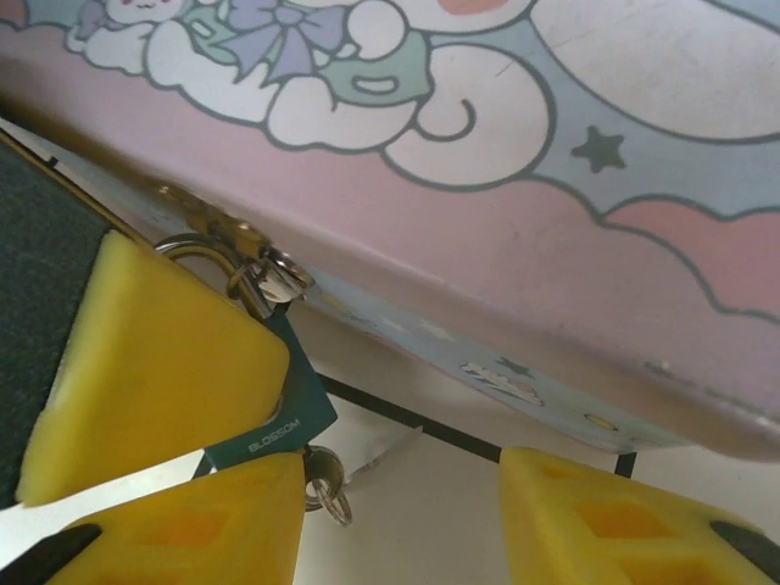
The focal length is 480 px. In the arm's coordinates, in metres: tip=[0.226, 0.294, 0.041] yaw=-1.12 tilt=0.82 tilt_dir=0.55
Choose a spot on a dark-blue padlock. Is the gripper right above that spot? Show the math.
Dark-blue padlock: at (278, 421)
Spot straight below the gripper: (412, 475)
Offset right in the image ≈ -0.023 m
Offset up in the image ≈ 0.010 m
Image right, in the arm's axes = (cos(yaw), sin(yaw)) = (cos(-1.12), sin(-1.12)) = (0.436, -0.900)
Image up, in the arm's axes = (-sin(yaw), cos(yaw)) = (0.900, 0.436)
Move = offset right × image right + offset up × image up = -0.023 × (0.436, -0.900) + 0.010 × (0.900, 0.436) = (-0.001, 0.025) m
New position = tip + move = (0.226, 0.294) + (-0.001, 0.025) = (0.225, 0.319) m
Distance to move = √((-0.001)² + 0.025²) = 0.025 m
Lined up (within 0.02 m)? 0.025 ≥ 0.02, so no
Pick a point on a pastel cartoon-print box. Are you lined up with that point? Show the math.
Pastel cartoon-print box: at (488, 219)
Spot straight below the gripper: (412, 475)
Offset right in the image ≈ 0.016 m
Offset up in the image ≈ 0.029 m
Image right, in the arm's axes = (cos(yaw), sin(yaw)) = (cos(-1.12), sin(-1.12)) = (0.436, -0.900)
Image up, in the arm's axes = (-sin(yaw), cos(yaw)) = (0.900, 0.436)
Move = offset right × image right + offset up × image up = 0.016 × (0.436, -0.900) + 0.029 × (0.900, 0.436) = (0.033, -0.002) m
New position = tip + move = (0.226, 0.294) + (0.033, -0.002) = (0.259, 0.292) m
Distance to move = √(0.033² + (-0.002)²) = 0.033 m
Lined up (within 0.02 m)? 0.033 ≥ 0.02, so no
